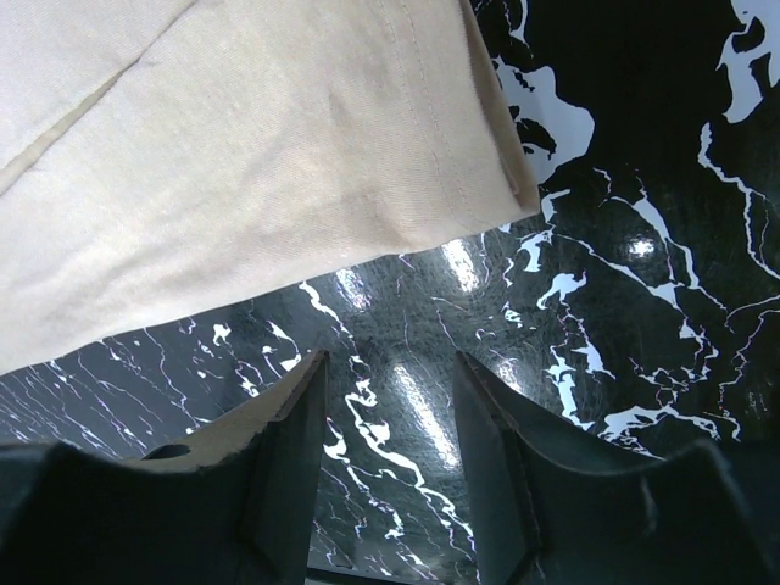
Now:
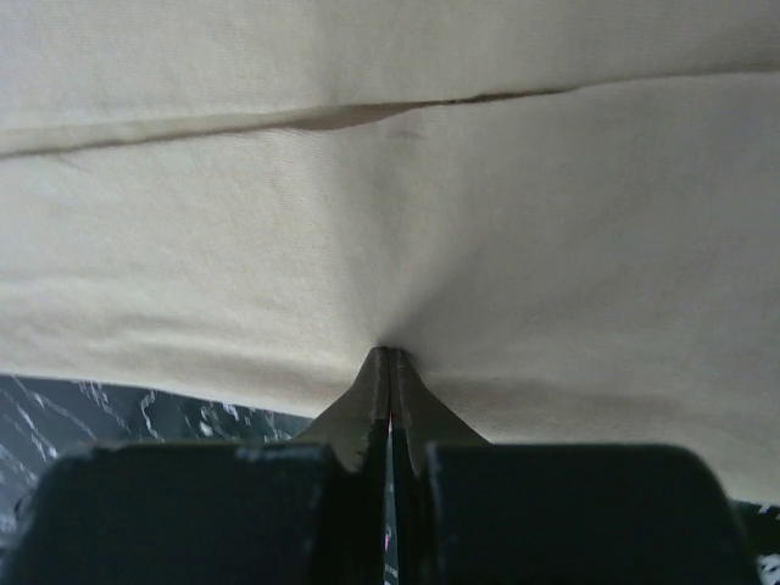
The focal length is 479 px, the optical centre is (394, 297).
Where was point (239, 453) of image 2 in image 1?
on the gripper
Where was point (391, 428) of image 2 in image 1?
on the gripper
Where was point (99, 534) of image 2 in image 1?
on the gripper
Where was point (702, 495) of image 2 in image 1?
on the gripper
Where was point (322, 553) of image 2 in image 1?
on the gripper
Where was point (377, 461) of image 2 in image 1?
on the gripper
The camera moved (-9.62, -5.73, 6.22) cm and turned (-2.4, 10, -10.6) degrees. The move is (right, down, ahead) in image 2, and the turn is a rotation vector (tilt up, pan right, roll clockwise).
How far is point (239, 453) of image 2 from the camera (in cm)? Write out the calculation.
Match in image 1: it moves with the camera, so can't triangulate
Estimated depth: about 3.4 cm
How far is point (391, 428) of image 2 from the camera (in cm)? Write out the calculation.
Match in image 1: it moves with the camera, so can't triangulate
Estimated depth: about 9.6 cm
